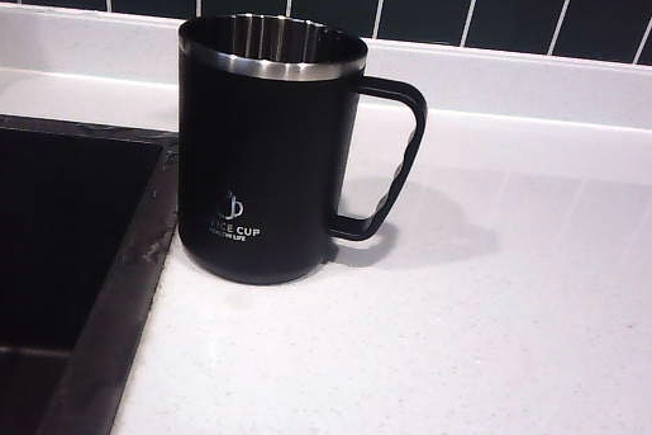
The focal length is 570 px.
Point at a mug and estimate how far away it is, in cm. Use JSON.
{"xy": [272, 85], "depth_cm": 22.9}
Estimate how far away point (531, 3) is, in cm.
48.5
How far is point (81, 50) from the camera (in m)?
0.505
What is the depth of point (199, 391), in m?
0.227
